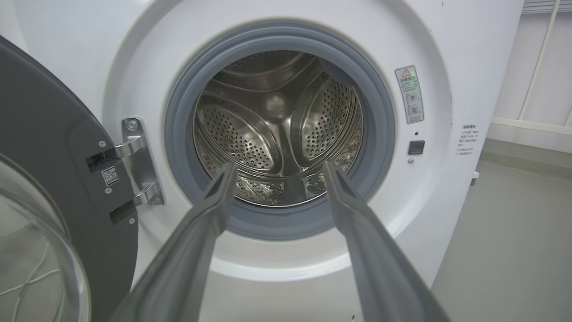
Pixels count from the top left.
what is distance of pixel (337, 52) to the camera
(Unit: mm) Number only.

274

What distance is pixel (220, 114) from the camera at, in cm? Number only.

70.0

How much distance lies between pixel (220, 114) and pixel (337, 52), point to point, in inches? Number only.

19.8

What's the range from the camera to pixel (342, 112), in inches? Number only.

28.4

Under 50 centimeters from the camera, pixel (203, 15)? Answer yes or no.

yes

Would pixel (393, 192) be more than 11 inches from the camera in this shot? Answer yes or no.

yes

